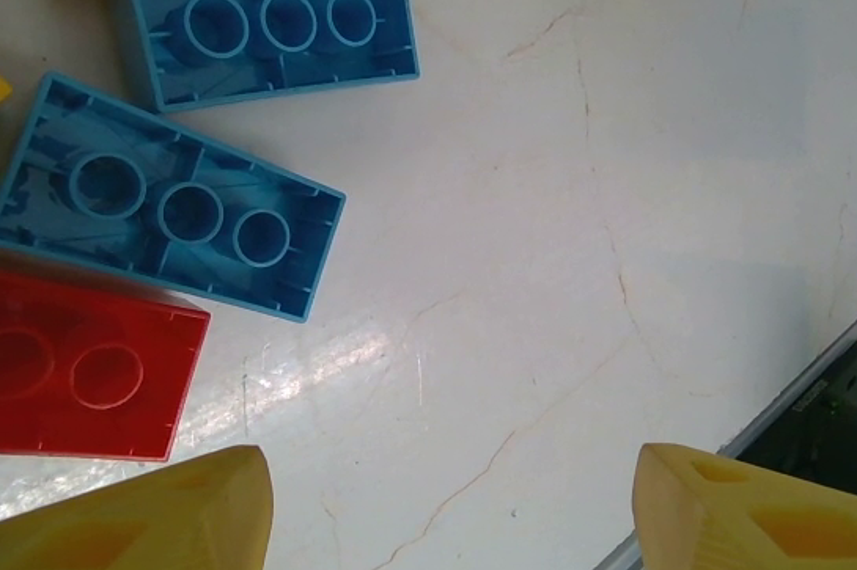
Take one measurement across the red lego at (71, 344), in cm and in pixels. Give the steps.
Actual span ≈ 3.3 cm
Edges: (66, 456), (74, 282)
Apparent span = √((74 - 66)² + (456 - 282)²) = 174 px
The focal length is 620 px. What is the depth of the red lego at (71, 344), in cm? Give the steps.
Depth = focal length × actual span / apparent span = 620 × 3.3 / 174 = 11.8 cm
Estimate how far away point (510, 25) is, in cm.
20.3
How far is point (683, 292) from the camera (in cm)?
28.8
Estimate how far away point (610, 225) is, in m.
0.248
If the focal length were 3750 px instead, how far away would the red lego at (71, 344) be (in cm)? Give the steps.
Depth = focal length × actual span / apparent span = 3750 × 3.3 / 174 = 71.1 cm
